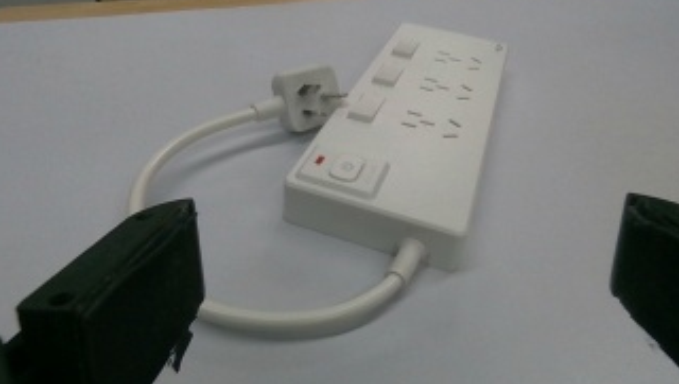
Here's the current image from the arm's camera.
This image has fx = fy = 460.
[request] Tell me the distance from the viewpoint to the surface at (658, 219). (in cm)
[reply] I'd say 7.7 cm.
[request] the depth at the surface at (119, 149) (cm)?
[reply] 26.3 cm or so.
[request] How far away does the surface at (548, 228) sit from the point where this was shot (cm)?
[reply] Somewhere near 23.3 cm.
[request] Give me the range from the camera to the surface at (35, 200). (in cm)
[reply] The depth is 23.0 cm.
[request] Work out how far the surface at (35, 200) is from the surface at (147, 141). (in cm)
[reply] Straight line: 6.5 cm.
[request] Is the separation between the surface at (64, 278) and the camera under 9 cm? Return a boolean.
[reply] True
